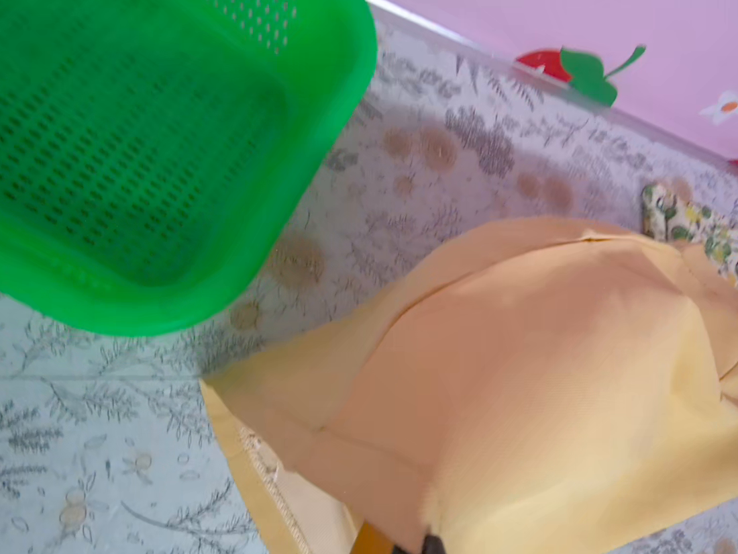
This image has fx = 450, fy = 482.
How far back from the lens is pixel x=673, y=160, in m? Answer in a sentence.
Seen from the camera, pixel x=673, y=160 lies at a depth of 0.540 meters.
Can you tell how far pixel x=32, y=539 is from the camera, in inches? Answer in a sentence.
Pixel x=32, y=539 has a depth from the camera of 10.7 inches.
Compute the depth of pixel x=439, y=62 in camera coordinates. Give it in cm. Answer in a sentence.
The distance between the lens and pixel x=439, y=62 is 44.6 centimeters.
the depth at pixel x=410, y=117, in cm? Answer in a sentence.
Pixel x=410, y=117 appears at a camera distance of 41.9 centimeters.
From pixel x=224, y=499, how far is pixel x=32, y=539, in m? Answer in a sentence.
From pixel x=224, y=499 to pixel x=32, y=539 it is 0.099 meters.
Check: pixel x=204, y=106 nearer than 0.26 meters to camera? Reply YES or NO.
NO.
